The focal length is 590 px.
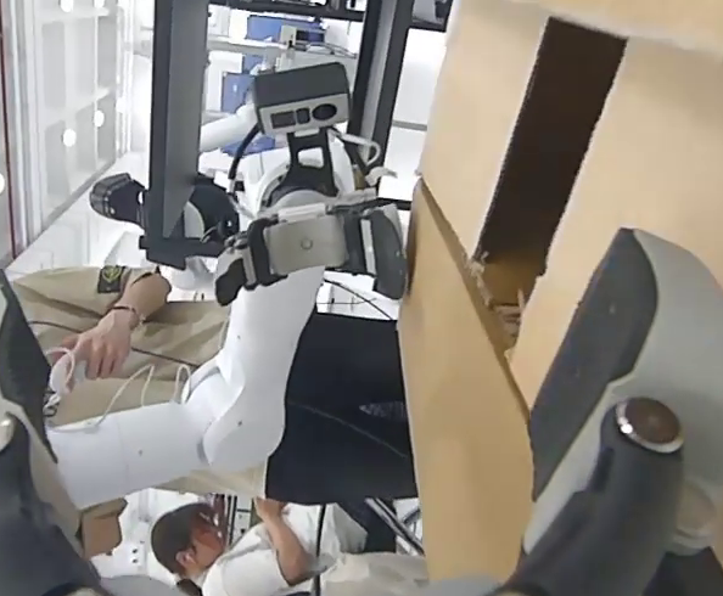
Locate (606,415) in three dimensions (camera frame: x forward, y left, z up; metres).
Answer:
(0.081, -0.031, -0.016)

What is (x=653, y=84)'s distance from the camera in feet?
0.498

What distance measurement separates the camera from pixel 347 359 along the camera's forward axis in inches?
41.88

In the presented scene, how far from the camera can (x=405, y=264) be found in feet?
1.223

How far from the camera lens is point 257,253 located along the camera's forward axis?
1.314 ft

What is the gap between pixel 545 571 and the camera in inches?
2.79

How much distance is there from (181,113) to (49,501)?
0.891 meters

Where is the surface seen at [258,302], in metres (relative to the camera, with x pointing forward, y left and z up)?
(0.593, 0.105, -0.011)

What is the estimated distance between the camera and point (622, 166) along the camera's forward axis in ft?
0.531

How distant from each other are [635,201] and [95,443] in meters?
0.593

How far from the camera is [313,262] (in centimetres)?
41.7

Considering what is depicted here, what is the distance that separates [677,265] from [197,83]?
3.301 feet

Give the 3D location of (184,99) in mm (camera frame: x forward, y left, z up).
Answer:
(887, 283, 300)

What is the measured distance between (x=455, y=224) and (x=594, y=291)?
0.207m

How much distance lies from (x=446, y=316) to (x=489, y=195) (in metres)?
0.064

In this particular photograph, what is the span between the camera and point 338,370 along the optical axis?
1055 mm

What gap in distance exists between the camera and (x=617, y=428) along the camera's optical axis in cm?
7.8

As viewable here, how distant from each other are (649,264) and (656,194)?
6.9cm
